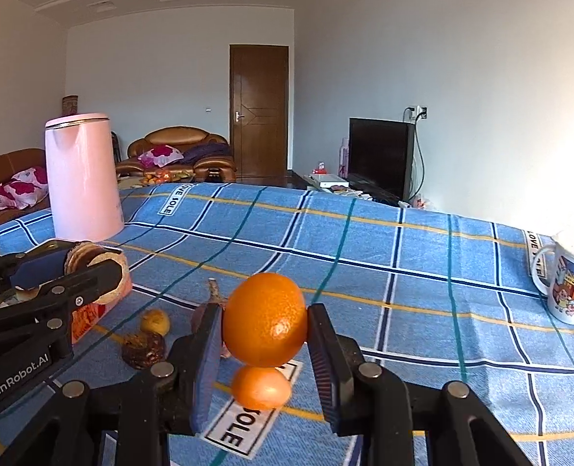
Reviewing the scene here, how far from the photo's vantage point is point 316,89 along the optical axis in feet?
10.98

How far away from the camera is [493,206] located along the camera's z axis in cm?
113.4

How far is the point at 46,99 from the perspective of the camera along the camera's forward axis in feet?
9.40

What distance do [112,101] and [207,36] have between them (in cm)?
170.4

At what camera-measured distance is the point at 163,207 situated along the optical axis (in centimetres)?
52.6

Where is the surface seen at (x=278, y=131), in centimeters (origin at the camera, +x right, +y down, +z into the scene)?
(-11.6, -156.2, 446.7)

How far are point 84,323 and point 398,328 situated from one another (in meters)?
0.31

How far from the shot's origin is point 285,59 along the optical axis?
4.06 meters

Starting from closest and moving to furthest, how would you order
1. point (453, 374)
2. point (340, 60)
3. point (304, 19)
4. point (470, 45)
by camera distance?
point (453, 374) → point (470, 45) → point (340, 60) → point (304, 19)

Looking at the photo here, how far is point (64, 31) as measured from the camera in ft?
9.41

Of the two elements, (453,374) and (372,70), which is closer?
(453,374)

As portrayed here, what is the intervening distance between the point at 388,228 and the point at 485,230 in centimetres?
15.9

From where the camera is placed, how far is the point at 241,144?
438.3 cm

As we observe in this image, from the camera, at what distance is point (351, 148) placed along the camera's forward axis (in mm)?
2185

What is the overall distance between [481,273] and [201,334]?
1.302 ft

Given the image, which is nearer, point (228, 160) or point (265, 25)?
point (228, 160)

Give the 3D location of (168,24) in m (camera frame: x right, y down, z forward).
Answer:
(-1.680, -3.100, 3.400)
